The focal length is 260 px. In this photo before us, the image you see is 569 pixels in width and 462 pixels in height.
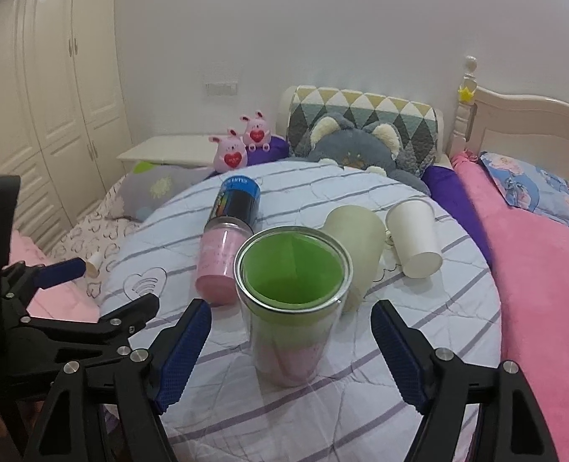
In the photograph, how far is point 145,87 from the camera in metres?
1.44

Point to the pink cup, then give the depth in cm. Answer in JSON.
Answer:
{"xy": [219, 266], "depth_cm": 24.8}

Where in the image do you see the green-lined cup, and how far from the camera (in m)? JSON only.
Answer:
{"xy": [293, 306], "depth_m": 0.123}

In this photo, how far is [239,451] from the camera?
0.490 ft

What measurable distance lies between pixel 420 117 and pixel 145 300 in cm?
115.8

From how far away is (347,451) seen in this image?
146 mm

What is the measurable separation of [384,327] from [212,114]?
1.61 meters

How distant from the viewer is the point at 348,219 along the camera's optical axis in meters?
0.28

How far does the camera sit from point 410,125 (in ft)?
3.07

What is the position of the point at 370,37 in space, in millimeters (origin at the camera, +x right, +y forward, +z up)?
(388, 892, 895)

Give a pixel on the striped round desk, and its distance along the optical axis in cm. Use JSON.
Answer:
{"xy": [441, 327], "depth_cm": 23.2}

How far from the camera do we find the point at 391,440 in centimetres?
14.8

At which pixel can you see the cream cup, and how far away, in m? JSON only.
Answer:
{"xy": [358, 249], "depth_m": 0.252}

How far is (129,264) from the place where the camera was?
31.5cm

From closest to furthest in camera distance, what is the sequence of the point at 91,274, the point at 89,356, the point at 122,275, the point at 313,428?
the point at 89,356
the point at 313,428
the point at 122,275
the point at 91,274

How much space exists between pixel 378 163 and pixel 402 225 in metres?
0.68

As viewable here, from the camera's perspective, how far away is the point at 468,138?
96.6 cm

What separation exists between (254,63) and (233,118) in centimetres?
36.7

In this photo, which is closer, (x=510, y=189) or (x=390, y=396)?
(x=390, y=396)

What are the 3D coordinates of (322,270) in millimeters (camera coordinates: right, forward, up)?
(24, 163, -25)
